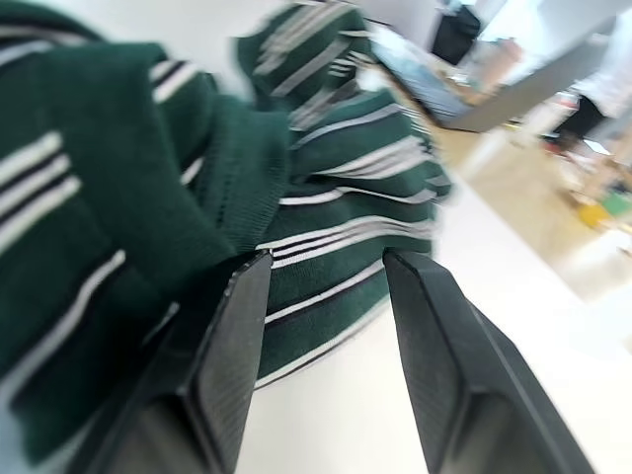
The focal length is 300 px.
The image puts the spot at pixel (112, 221) at a depth of 7 centimeters.
When the spot at pixel (188, 244) and the spot at pixel (323, 353) are compared by camera distance, the farther is the spot at pixel (323, 353).
Between the spot at pixel (456, 299) and the spot at pixel (336, 278), the lens is nearest to the spot at pixel (456, 299).
The spot at pixel (456, 299) and the spot at pixel (112, 221) sit about 8 centimeters from each other.
The depth of the spot at pixel (130, 269) is 8 centimeters.
Seen from the camera, the spot at pixel (158, 179) lies at a depth of 8 centimeters.
